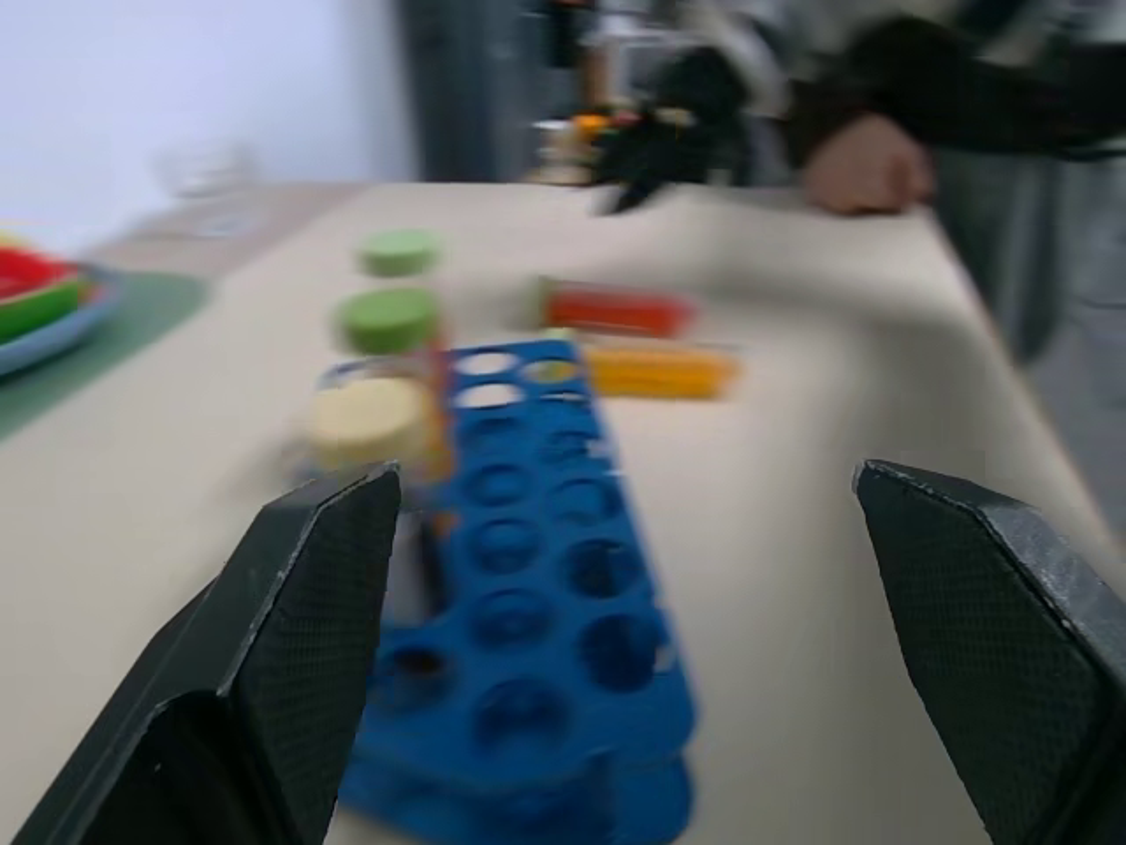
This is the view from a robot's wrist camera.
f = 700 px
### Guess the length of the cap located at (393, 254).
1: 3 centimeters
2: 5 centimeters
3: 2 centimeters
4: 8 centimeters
1

